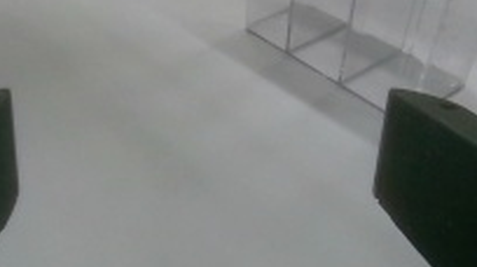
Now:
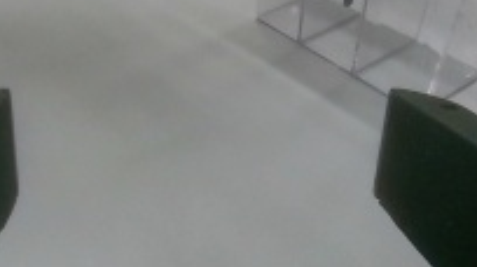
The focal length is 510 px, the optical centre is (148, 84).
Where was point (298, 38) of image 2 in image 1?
[286, 48]
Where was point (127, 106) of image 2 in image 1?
[118, 116]
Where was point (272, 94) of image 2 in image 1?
[261, 104]
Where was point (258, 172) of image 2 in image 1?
[247, 180]
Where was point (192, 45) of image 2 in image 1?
[183, 55]
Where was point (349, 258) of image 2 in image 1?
[336, 266]
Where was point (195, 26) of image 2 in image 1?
[185, 36]
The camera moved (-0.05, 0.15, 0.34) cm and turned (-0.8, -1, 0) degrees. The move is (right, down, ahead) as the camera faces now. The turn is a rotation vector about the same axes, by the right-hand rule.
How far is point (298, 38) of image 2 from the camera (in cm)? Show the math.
In image 1: (286, 48)
Lens distortion: small
With the camera's turn undone = (286, 48) rotated by (0.8, 1, 0) degrees = (296, 41)
Disparity in y = 41 - 38 = 3 px, too small to triangulate
Depth by eye ≈ 31.5 cm
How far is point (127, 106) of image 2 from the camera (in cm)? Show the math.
In image 1: (118, 116)
Lens distortion: small
With the camera's turn undone = (118, 116) rotated by (0.8, 1, 0) degrees = (127, 109)
Disparity in y = 109 - 106 = 3 px, too small to triangulate
Depth by eye ≈ 28.4 cm
